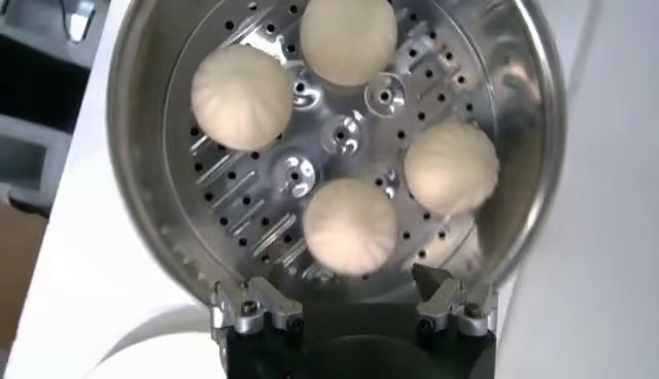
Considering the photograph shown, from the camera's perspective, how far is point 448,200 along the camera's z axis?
264mm

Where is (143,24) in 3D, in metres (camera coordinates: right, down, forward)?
(-0.113, -0.099, 0.199)

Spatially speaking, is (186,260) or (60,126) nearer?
(186,260)

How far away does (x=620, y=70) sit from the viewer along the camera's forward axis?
17.12 inches

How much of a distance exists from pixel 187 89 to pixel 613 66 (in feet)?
1.693

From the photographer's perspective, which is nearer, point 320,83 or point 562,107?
point 562,107

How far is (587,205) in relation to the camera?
0.462 meters

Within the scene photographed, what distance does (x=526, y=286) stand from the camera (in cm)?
46.1

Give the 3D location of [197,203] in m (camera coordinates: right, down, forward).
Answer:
(-0.108, 0.010, 0.267)

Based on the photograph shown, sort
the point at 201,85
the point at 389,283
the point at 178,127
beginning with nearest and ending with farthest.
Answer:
1. the point at 201,85
2. the point at 178,127
3. the point at 389,283

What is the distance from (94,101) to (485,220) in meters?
0.444

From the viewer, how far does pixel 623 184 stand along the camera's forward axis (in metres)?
0.463

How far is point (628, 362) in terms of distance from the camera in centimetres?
47.7

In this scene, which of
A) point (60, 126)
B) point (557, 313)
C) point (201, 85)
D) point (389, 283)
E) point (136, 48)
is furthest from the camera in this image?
point (60, 126)

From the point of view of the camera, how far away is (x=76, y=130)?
395 mm

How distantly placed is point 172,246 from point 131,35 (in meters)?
0.131

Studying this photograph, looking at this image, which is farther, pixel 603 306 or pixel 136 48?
pixel 603 306

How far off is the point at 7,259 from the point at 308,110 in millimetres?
1312

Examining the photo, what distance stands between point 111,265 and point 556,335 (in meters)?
0.592

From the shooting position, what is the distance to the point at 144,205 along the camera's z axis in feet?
0.690

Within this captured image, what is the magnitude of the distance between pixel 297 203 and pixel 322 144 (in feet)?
0.174

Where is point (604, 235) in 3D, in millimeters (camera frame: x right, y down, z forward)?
(381, 62, 469)

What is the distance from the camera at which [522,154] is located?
25.2 cm
